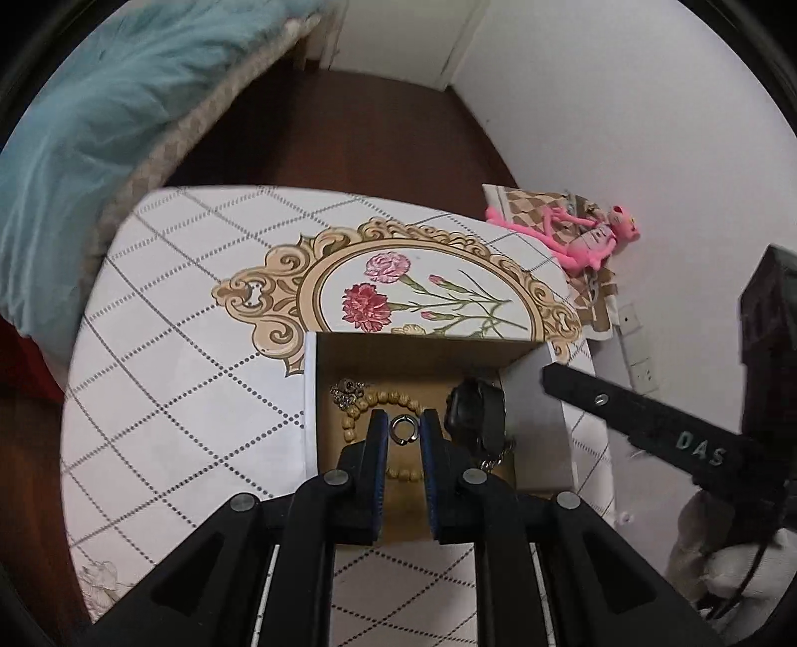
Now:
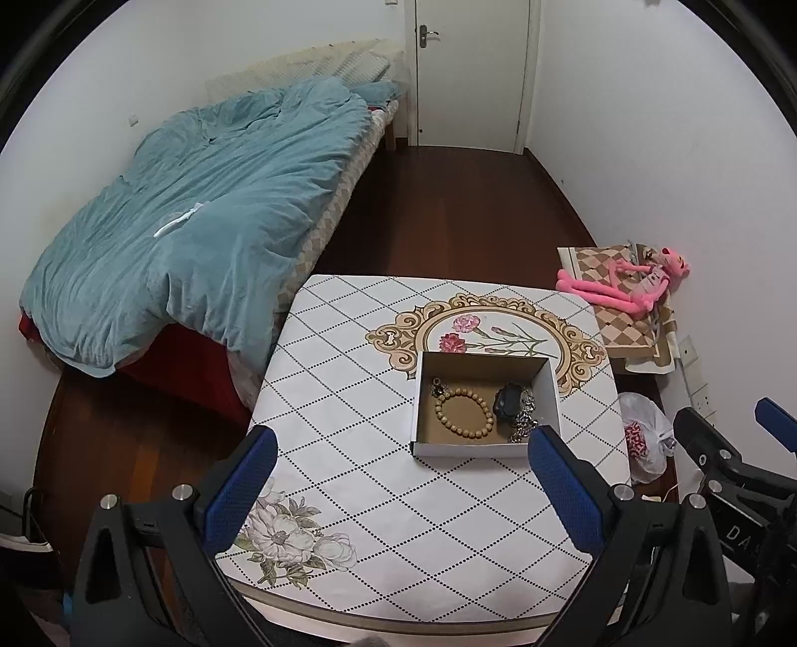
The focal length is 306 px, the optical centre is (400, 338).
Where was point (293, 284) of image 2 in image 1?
[126, 209]
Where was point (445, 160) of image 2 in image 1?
[356, 84]
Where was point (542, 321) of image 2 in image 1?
[501, 271]
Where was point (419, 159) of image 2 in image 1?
[329, 83]
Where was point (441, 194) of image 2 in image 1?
[346, 116]
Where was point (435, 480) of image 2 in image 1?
[360, 559]
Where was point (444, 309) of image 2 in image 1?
[349, 241]
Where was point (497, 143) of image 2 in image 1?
[418, 75]
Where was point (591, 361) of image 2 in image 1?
[567, 335]
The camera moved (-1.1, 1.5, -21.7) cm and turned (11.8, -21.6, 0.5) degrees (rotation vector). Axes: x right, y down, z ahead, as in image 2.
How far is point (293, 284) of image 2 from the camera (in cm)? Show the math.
In image 1: (126, 209)
Lens distortion: too large to triangulate
Depth by eye ~ 59.5 cm
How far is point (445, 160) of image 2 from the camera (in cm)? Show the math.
In image 1: (356, 84)
Lens distortion: too large to triangulate
Depth by eye ~ 192.9 cm
